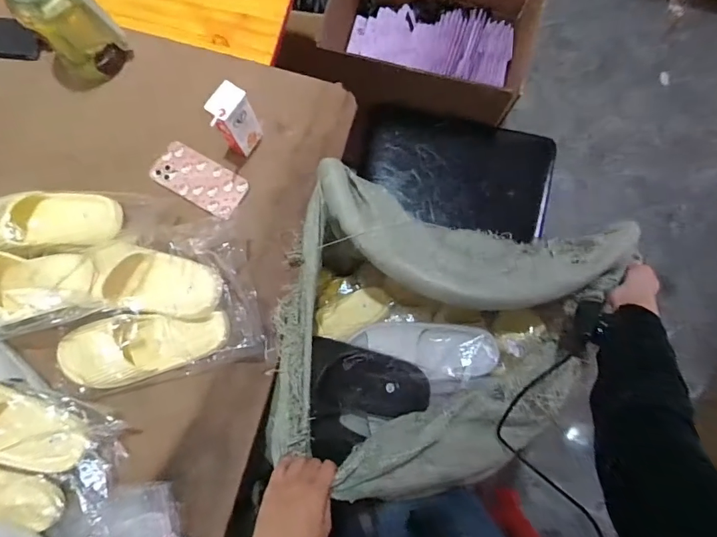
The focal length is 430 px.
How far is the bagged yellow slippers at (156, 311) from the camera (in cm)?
65.3
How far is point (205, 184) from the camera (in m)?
0.739
